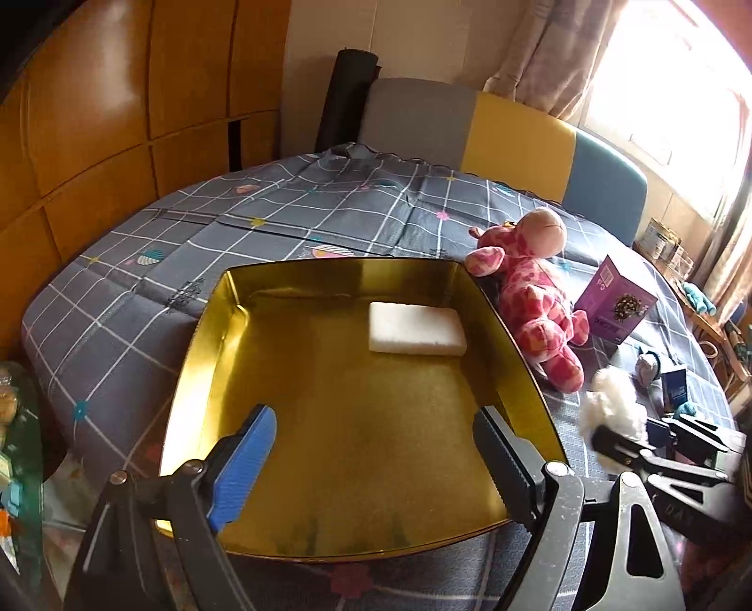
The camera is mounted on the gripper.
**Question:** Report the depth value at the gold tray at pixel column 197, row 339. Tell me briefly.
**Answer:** The depth is 21.9 centimeters.

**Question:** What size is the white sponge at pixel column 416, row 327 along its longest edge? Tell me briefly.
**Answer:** Somewhere around 9.7 centimeters.

